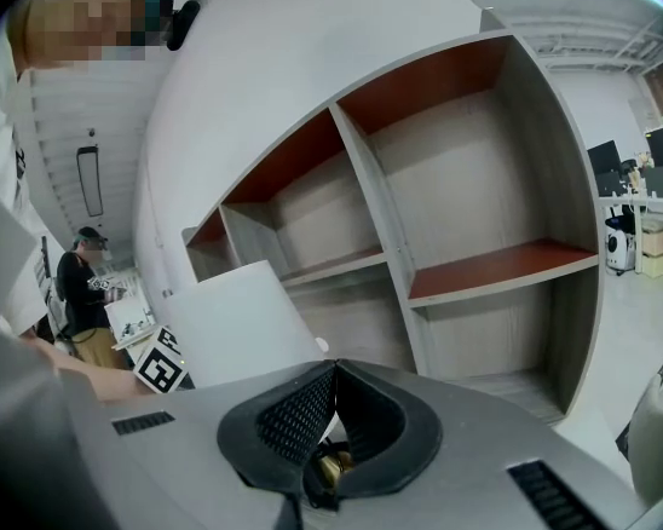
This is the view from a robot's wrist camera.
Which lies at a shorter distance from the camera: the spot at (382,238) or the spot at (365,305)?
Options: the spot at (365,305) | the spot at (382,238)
the spot at (382,238)
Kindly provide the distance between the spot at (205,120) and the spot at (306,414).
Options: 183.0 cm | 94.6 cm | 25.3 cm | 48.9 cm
94.6 cm
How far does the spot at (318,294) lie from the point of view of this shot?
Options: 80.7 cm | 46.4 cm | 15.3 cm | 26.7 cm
46.4 cm
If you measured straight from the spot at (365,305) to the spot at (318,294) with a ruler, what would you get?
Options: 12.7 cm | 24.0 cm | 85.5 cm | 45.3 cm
12.7 cm
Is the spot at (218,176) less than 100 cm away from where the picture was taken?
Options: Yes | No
Yes
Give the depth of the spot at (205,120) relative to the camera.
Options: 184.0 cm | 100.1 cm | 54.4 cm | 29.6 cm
54.4 cm
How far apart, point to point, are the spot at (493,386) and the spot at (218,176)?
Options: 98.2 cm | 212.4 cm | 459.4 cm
98.2 cm
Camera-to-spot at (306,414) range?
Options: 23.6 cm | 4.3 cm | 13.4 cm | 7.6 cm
7.6 cm
